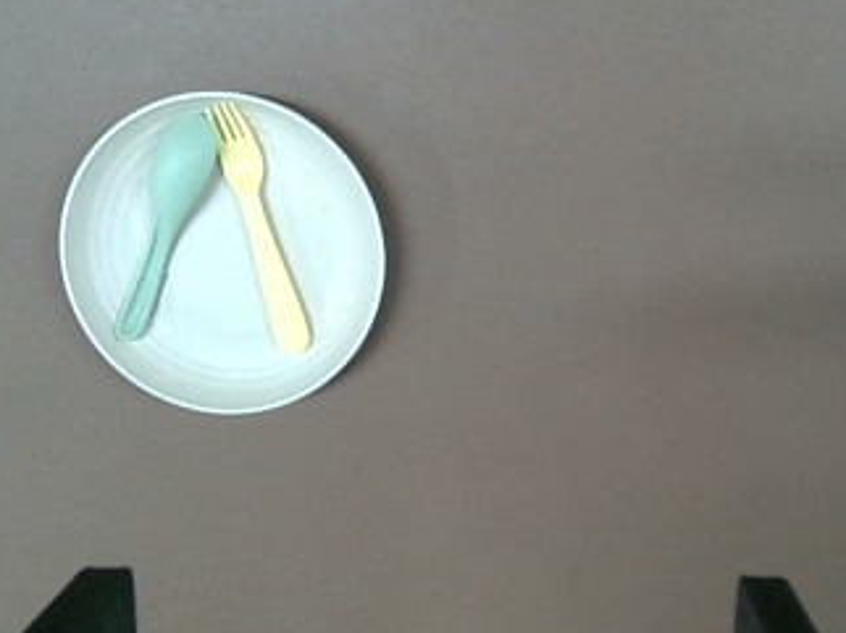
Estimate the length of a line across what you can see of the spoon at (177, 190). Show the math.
Physical size ≈ 14.4 cm
Opposite edges: (146, 331), (195, 113)
Size in pixels = sqrt((195 - 146)^2 + (331 - 113)^2) = 223 px
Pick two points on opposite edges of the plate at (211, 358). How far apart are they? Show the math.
Physical size ≈ 19.9 cm
Opposite edges: (61, 253), (384, 253)
Size in pixels = 384 - 61 = 323 px
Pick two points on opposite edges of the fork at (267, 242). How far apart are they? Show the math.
Physical size ≈ 15.9 cm
Opposite edges: (225, 104), (301, 350)
Size in pixels = sqrt((301 - 225)^2 + (350 - 104)^2) = 257 px
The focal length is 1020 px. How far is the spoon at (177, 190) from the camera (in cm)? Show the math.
Depth = focal length * physical size / size in pixels = 1020 * 14.4 / 223 = 65.9 cm
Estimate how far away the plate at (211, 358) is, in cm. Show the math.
Depth = focal length * physical size / size in pixels = 1020 * 19.9 / 323 = 62.8 cm
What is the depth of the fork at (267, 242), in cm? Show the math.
Depth = focal length * physical size / size in pixels = 1020 * 15.9 / 257 = 63.1 cm
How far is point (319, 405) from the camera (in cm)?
65.8
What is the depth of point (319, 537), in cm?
67.5
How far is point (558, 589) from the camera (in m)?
0.675
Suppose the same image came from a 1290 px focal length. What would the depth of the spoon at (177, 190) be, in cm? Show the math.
Depth = focal length * physical size / size in pixels = 1290 * 14.4 / 223 = 83.3 cm
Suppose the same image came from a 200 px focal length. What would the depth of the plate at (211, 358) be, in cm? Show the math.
Depth = focal length * physical size / size in pixels = 200 * 19.9 / 323 = 12.3 cm
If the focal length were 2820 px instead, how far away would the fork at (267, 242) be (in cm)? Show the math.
Depth = focal length * physical size / size in pixels = 2820 * 15.9 / 257 = 174.5 cm
